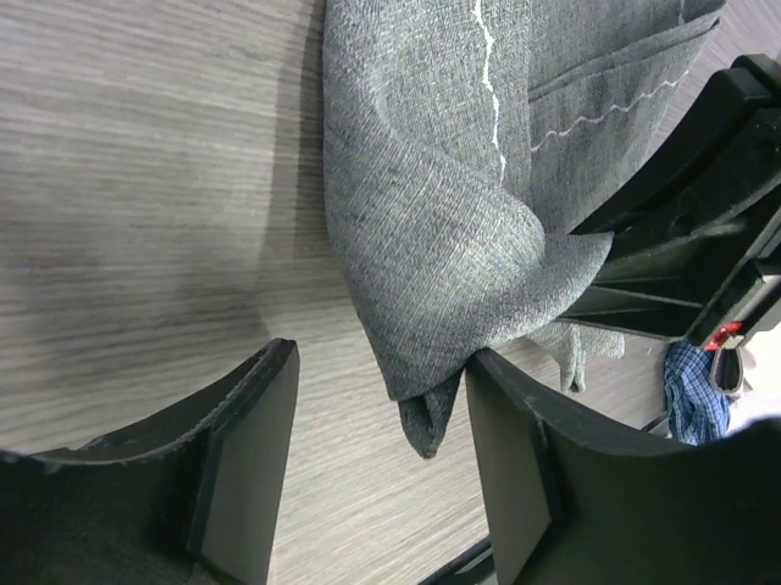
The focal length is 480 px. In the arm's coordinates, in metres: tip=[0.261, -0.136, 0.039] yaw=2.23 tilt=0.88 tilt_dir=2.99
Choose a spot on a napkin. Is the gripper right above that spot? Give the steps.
Napkin: pixel (439, 183)
Spot straight below the gripper: (381, 353)
Offset right in the image ≈ 0.021 m
Offset up in the image ≈ 0.051 m
Image right, in the arm's axes = (cos(yaw), sin(yaw)) = (cos(2.23), sin(2.23)) = (-0.612, 0.790)
Image up, in the arm's axes = (-sin(yaw), cos(yaw)) = (-0.790, -0.612)
Move = offset right × image right + offset up × image up = 0.021 × (-0.612, 0.790) + 0.051 × (-0.790, -0.612) = (-0.053, -0.015) m
Target = tip + move = (0.261, -0.136) + (-0.053, -0.015) = (0.208, -0.151) m
Distance to move = √((-0.053)² + (-0.015)²) = 0.055 m
Lined up (within 0.02 m)? 0.055 ≥ 0.02, so no
